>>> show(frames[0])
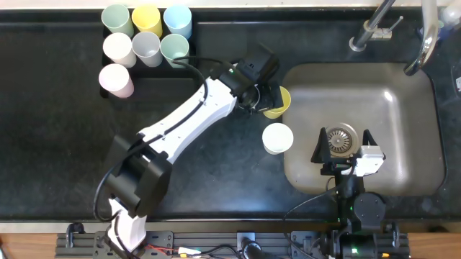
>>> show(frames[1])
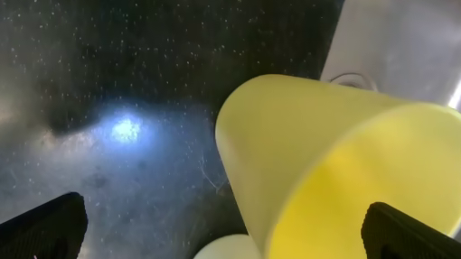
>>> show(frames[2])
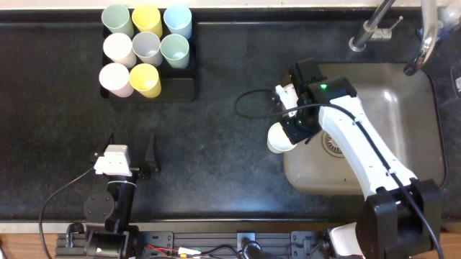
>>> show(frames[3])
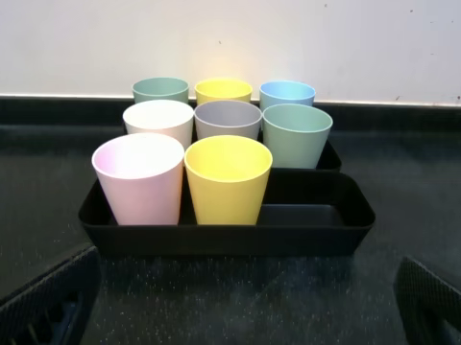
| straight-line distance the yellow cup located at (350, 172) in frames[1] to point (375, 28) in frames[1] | 0.093 m |
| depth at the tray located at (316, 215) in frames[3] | 0.331 m |
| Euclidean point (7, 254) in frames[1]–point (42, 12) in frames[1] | 0.091 m |
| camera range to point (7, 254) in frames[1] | 0.061 m |
